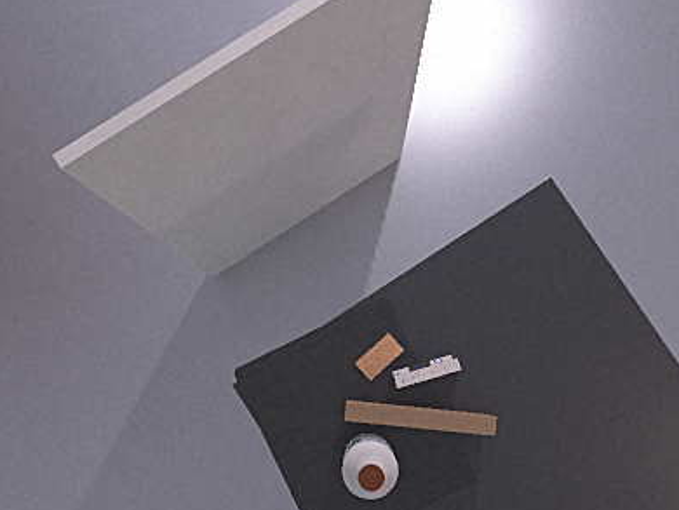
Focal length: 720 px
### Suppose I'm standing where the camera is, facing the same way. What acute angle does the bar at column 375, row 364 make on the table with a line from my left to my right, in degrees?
42

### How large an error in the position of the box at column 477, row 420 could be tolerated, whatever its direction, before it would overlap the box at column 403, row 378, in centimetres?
2.4

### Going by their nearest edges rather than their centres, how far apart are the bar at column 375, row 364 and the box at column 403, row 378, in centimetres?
1.1

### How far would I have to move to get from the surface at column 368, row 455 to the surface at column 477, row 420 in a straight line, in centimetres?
18.0

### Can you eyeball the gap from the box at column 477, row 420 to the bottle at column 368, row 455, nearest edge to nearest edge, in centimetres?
1.9

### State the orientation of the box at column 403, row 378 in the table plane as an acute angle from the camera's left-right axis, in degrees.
16

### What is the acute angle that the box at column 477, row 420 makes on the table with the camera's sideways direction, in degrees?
6

